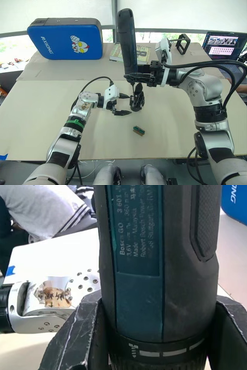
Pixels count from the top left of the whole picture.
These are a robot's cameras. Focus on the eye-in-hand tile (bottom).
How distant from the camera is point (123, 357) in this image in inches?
3.04

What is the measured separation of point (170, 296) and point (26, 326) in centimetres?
22.9

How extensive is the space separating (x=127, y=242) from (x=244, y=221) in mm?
593

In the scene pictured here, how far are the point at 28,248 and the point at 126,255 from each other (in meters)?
0.657

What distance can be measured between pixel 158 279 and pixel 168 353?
24 mm

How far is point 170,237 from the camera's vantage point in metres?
0.058

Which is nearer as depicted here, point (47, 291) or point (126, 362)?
point (126, 362)

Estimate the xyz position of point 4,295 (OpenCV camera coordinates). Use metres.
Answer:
(-0.126, 0.019, 0.257)

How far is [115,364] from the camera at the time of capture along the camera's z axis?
0.083 meters

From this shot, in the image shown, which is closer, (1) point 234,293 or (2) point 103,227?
(2) point 103,227

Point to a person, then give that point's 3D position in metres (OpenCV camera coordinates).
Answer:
[14,189], at (-0.560, -0.453, 1.217)

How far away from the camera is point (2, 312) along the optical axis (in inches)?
9.98

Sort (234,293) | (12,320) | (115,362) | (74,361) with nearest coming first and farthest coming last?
(74,361)
(115,362)
(12,320)
(234,293)

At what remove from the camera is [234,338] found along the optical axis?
0.063 m

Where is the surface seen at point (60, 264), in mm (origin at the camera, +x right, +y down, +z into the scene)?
(-148, -31, 567)

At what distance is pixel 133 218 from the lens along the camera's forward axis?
0.059 metres

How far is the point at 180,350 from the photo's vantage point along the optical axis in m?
0.070

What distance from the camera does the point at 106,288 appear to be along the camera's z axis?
0.232ft
